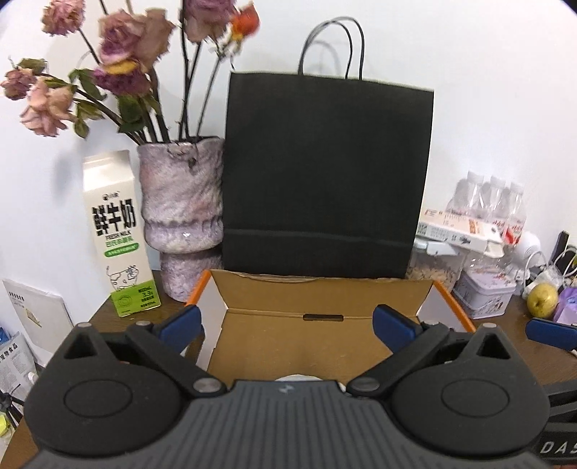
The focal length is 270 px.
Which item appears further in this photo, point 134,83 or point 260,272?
point 260,272

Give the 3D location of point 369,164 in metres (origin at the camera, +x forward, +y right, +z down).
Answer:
(0.298, 0.096, -0.089)

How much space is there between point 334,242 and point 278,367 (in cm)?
16.9

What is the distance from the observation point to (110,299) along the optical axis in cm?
37.1

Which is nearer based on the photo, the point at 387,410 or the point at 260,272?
the point at 387,410

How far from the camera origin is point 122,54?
0.167 m

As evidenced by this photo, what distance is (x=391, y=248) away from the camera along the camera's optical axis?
334 mm

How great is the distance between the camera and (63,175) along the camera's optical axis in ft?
1.383

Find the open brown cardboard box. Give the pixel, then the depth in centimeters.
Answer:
(288, 346), 32.2 centimeters

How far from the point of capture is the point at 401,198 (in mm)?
307

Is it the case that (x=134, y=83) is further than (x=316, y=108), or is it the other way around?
(x=316, y=108)

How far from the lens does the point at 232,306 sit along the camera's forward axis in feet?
1.221

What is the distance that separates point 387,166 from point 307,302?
0.680 ft

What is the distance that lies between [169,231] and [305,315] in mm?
218

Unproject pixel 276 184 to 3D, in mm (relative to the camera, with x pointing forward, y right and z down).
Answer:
(317, -13, -67)

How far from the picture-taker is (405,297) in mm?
356

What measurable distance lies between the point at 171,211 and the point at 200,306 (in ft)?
0.399

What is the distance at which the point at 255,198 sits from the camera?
32.4cm
